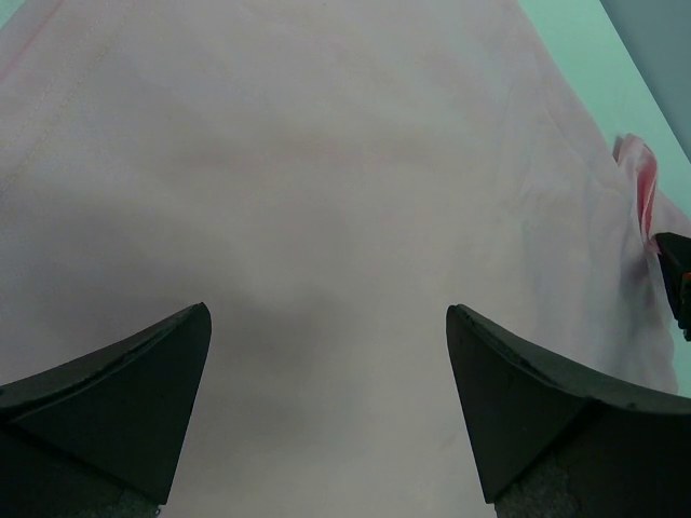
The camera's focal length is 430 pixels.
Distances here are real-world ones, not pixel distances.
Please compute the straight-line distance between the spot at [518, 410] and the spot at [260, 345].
0.132 m.
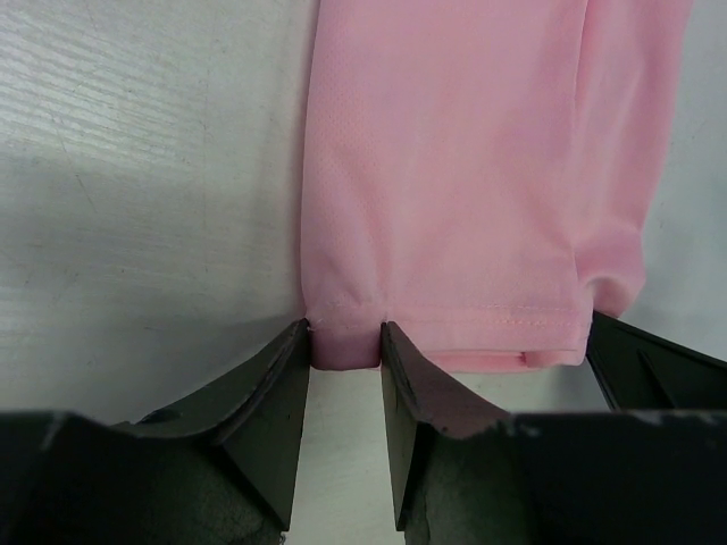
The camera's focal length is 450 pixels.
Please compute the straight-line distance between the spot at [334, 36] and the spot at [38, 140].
0.088 m.
